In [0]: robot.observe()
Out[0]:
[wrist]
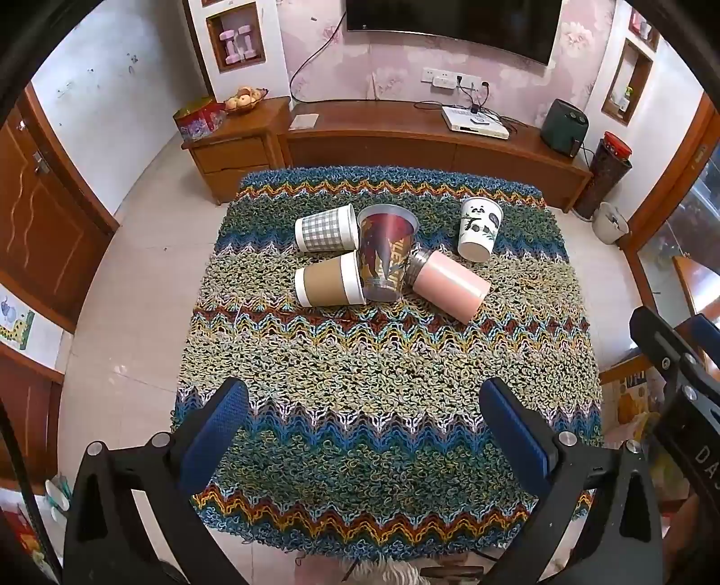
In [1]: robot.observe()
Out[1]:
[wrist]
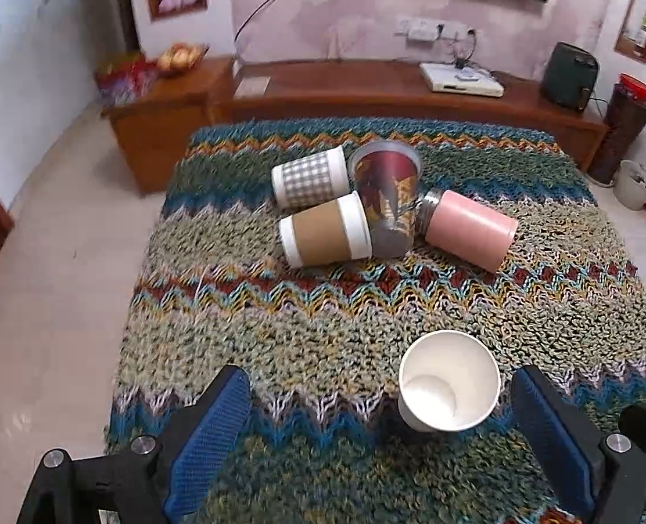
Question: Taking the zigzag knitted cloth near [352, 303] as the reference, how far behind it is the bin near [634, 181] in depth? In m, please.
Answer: Roughly 0.885 metres

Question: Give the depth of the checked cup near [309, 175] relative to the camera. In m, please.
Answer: Roughly 0.400 metres

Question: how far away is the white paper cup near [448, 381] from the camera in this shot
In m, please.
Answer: Roughly 0.284 metres

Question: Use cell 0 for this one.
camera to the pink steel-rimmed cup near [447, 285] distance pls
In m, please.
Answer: Roughly 0.331 metres

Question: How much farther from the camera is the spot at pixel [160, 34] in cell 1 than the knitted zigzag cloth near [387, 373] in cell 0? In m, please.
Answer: 0.900 metres

